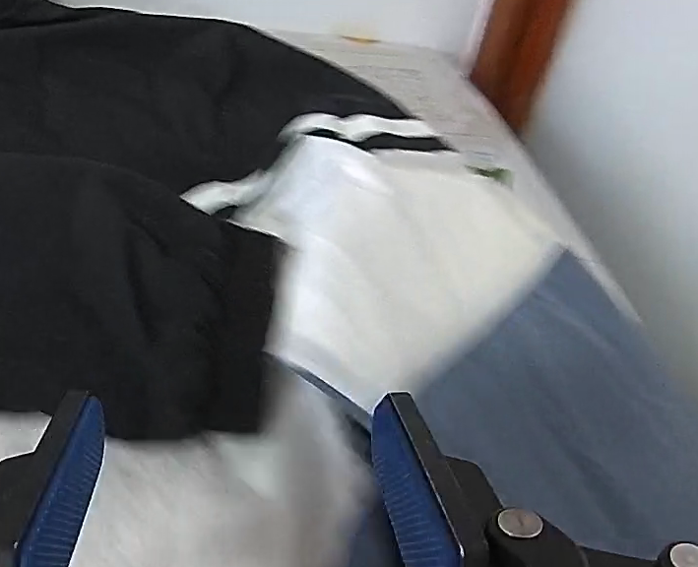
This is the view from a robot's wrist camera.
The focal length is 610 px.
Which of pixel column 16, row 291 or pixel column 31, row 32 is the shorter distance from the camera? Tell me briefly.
Should be pixel column 16, row 291.
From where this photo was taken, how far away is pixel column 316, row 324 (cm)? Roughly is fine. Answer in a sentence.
I'd estimate 25 centimetres.
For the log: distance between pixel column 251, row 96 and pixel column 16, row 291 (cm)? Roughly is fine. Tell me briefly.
Roughly 20 centimetres in a straight line.
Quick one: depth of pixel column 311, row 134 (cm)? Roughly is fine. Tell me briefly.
Close to 33 centimetres.
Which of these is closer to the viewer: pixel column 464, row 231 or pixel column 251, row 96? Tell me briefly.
Pixel column 464, row 231, it seems.
